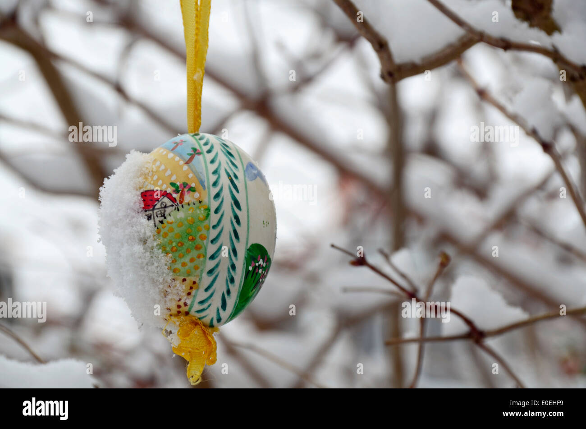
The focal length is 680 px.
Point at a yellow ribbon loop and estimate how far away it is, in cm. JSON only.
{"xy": [193, 344], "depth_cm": 21.4}
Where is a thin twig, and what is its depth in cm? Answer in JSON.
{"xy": [423, 320], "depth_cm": 25.8}
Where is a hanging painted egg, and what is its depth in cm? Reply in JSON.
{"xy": [188, 238], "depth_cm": 20.6}
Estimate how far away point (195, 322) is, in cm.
21.7
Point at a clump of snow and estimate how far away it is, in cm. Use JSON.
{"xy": [132, 242], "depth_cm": 20.5}
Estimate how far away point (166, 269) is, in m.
0.21
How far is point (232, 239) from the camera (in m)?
0.21
